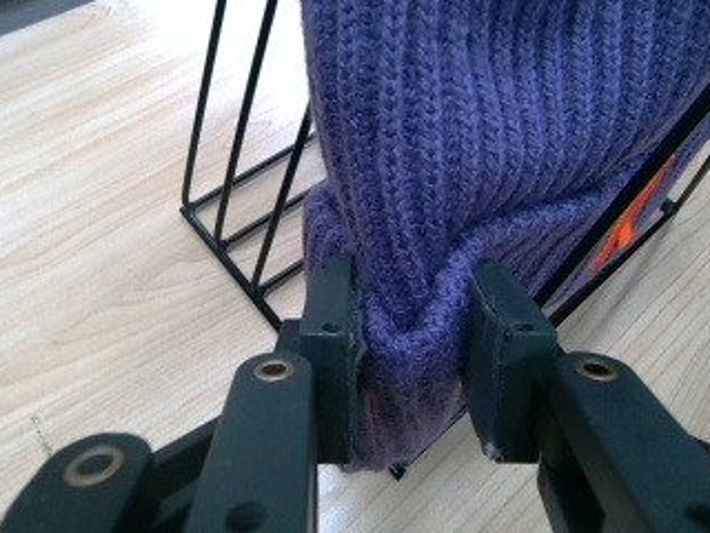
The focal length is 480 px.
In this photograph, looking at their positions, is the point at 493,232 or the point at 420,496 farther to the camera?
the point at 420,496

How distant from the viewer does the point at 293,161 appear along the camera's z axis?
17.6 cm

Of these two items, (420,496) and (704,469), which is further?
(420,496)

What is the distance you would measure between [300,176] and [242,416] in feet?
0.667

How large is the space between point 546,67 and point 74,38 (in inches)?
13.52

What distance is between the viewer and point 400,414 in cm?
9.3

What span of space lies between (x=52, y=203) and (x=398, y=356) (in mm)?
232

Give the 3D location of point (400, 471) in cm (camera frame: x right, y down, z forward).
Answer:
(1.7, 7.5, 17.6)

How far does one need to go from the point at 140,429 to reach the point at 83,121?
18.7 cm

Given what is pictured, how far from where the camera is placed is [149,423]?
187 mm

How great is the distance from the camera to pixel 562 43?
81 mm

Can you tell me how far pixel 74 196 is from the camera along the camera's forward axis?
246mm

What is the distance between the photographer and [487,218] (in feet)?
0.301

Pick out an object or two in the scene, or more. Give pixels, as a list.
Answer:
- wire rack (242, 200)

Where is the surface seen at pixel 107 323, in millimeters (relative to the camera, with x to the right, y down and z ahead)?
(-107, 25, 209)

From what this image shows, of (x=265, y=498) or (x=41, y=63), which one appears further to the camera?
(x=41, y=63)

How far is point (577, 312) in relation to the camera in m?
0.211

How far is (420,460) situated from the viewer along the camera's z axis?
0.180 meters
